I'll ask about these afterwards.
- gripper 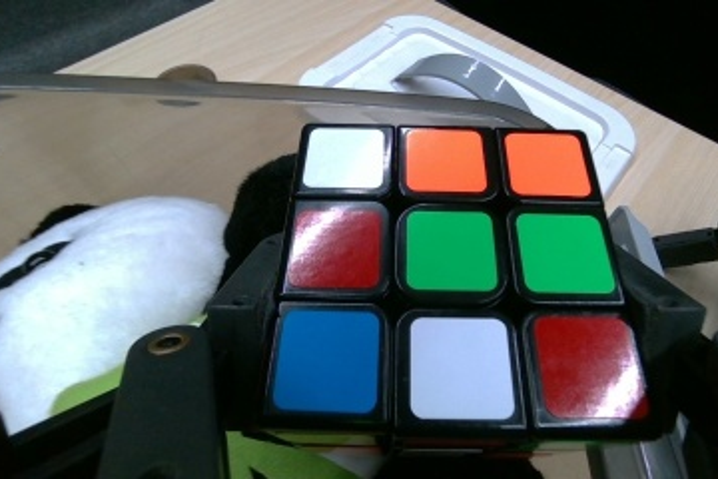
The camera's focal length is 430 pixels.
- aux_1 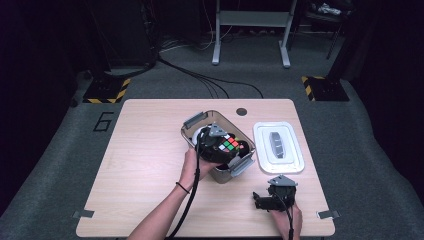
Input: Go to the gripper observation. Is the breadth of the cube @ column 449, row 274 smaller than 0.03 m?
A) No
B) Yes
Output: B) Yes
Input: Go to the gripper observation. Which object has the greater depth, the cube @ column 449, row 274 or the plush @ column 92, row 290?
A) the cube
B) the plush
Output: B) the plush
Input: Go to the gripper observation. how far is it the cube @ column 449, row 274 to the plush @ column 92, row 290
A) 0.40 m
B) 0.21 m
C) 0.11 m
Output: C) 0.11 m
